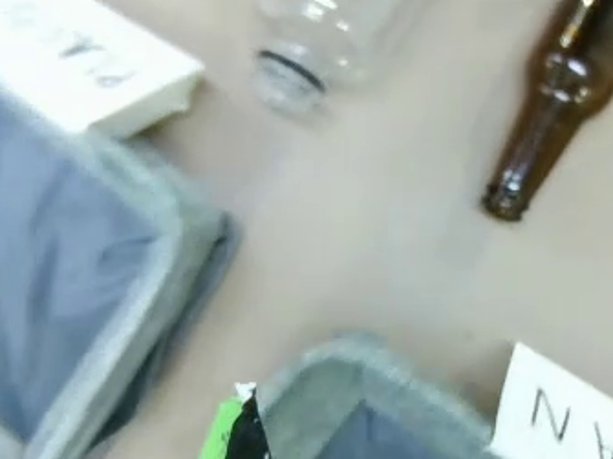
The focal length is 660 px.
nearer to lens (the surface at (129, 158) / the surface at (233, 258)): the surface at (129, 158)
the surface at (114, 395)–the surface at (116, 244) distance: 10.3 cm
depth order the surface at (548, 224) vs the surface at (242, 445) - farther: the surface at (548, 224)
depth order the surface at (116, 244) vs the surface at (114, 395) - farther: the surface at (116, 244)
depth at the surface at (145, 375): 33.9 cm
